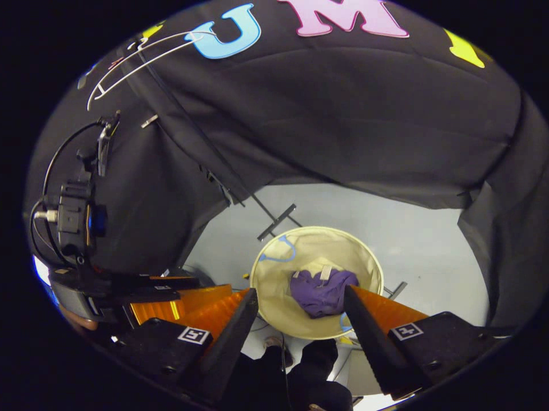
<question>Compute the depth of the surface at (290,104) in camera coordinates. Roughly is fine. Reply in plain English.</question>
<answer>Estimated at 64 centimeters.</answer>
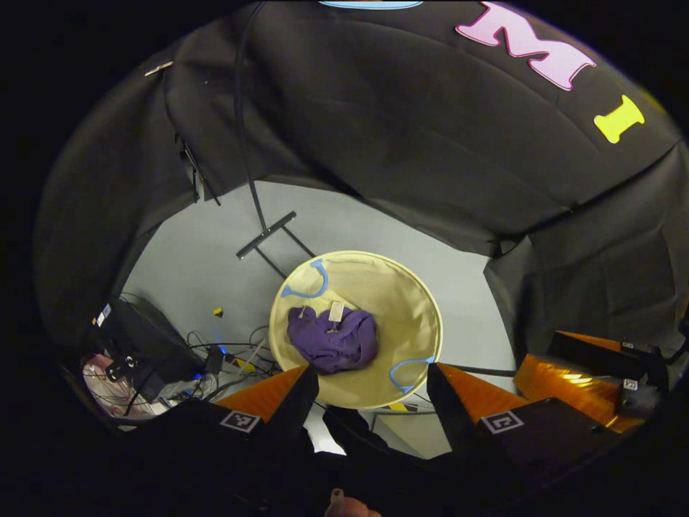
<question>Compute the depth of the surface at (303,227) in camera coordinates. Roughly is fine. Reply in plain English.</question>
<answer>Estimated at 96 centimeters.</answer>
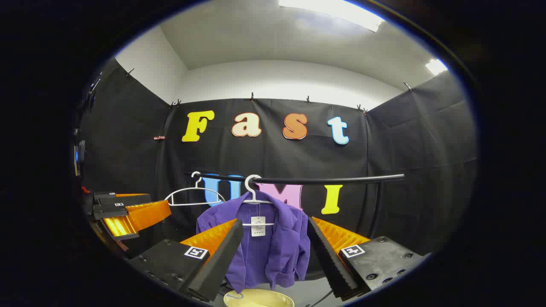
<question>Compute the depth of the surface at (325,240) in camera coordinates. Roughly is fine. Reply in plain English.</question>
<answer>Estimated at 9 centimeters.</answer>
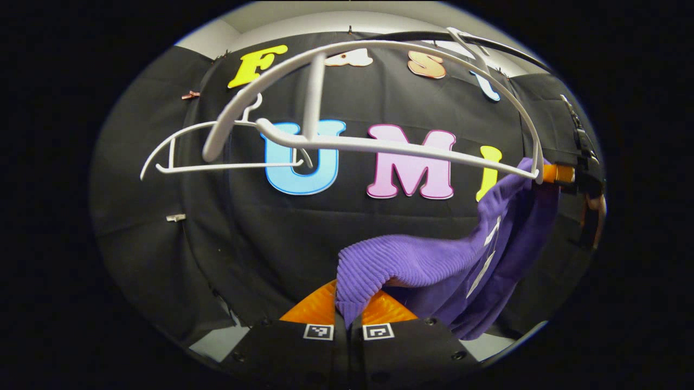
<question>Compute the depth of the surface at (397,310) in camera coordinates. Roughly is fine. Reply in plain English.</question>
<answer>Estimated at 8 centimeters.</answer>
